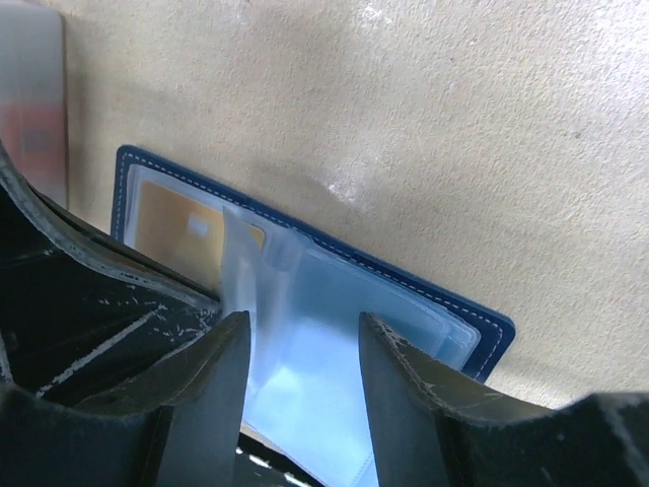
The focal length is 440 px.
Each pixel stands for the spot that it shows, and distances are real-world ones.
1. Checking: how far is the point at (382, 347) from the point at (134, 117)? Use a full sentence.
The point at (382, 347) and the point at (134, 117) sit about 13 centimeters from each other.
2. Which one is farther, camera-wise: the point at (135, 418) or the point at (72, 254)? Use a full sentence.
Between the point at (135, 418) and the point at (72, 254), the object deeper in the scene is the point at (72, 254).
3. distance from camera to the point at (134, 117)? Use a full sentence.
The camera is separated from the point at (134, 117) by 17 centimeters.
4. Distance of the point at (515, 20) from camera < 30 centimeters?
Yes
